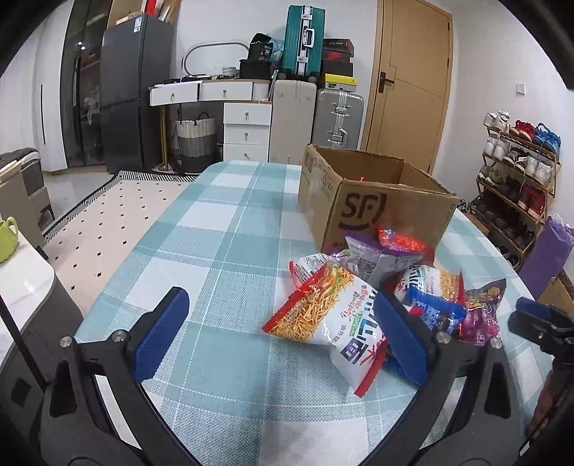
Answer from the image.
Question: Point (313, 207) is further than point (382, 375) by how much in cm?
Answer: 15.6

Question: Let me know the depth of point (131, 179). (Unit: cm)
Answer: 154.4

Question: How far is point (382, 375) from point (324, 156) in cm?
Answer: 32.2

